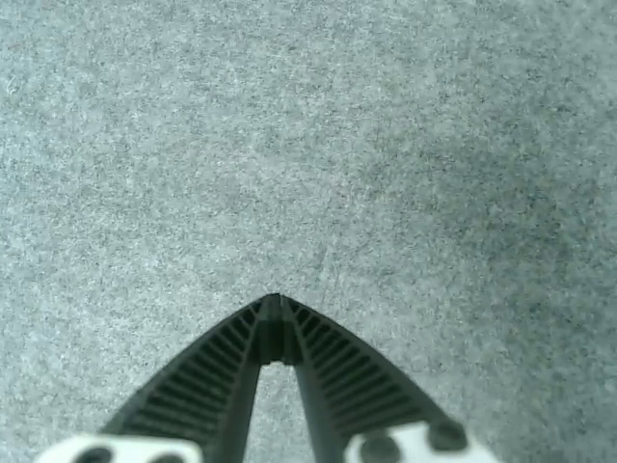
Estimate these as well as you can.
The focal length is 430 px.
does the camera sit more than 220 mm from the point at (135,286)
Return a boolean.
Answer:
True
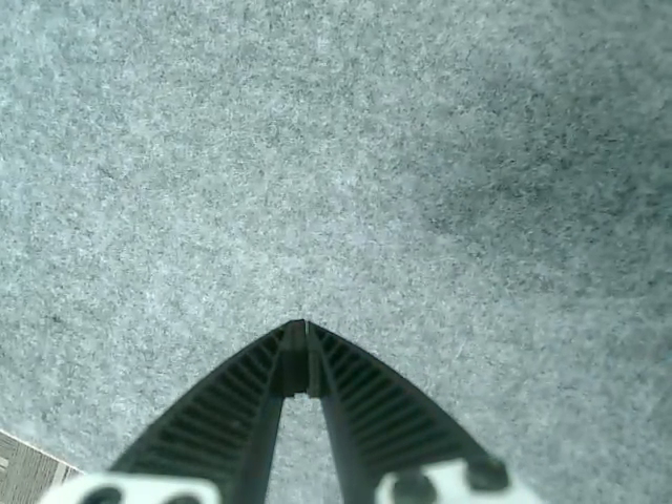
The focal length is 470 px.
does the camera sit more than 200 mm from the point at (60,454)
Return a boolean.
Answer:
True
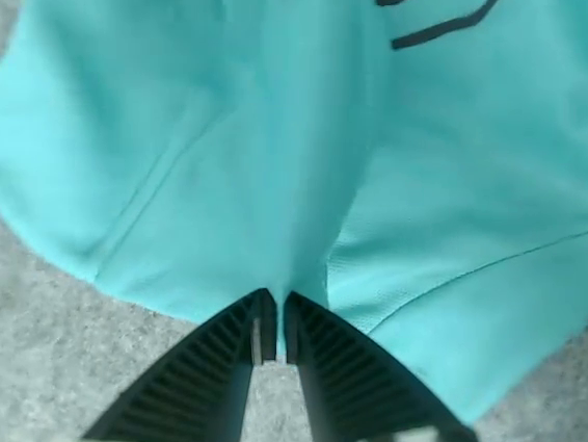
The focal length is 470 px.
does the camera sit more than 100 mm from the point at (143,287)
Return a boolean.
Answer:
True
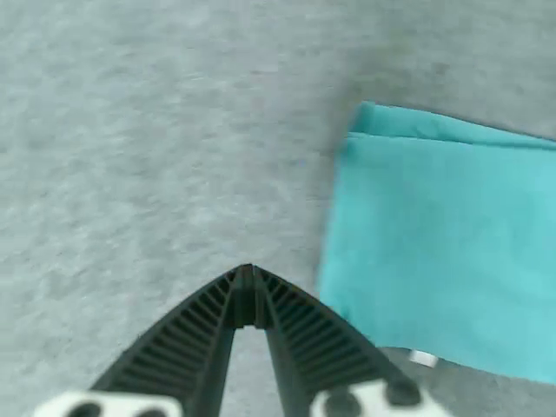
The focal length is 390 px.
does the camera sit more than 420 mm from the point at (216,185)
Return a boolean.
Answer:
False
